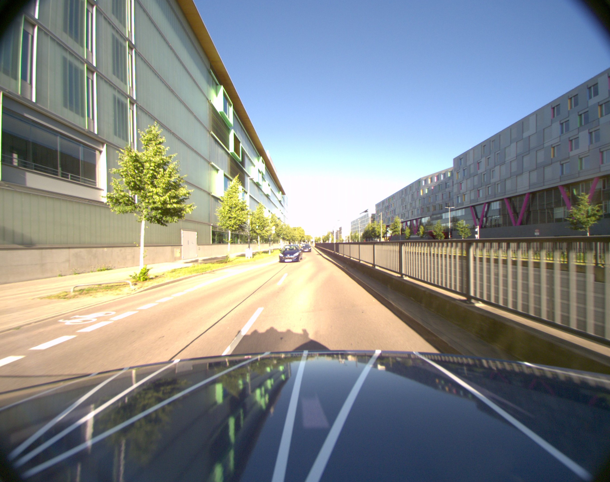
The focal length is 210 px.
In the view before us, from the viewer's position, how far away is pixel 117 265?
41.8ft

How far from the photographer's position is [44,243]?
935cm

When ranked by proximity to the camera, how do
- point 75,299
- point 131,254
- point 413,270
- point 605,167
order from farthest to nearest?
point 605,167 > point 131,254 > point 75,299 > point 413,270

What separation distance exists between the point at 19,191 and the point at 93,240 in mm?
3525

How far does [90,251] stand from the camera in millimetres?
11168

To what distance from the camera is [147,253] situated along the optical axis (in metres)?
15.1

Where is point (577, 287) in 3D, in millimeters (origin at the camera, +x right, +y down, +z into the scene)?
(10429, 1710, 8219)

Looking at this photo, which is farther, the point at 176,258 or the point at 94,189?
the point at 176,258

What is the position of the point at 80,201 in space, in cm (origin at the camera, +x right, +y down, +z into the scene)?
(-1134, -209, 1076)

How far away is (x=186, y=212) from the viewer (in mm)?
9920

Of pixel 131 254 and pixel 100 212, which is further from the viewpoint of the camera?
pixel 131 254

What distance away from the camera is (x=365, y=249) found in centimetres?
935

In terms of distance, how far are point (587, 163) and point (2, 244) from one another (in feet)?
214

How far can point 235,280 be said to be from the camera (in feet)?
34.2

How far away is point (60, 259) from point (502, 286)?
71.8ft

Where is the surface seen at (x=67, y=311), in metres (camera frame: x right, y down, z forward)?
(-6.52, 1.85, 5.85)

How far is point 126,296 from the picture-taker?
7.42 meters

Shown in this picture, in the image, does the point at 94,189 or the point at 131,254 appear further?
the point at 131,254

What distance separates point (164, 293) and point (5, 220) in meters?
6.71

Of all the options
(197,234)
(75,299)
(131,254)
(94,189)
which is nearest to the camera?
(75,299)

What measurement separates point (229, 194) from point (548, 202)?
6004 centimetres

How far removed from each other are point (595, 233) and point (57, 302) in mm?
61420

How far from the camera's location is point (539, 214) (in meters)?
44.1
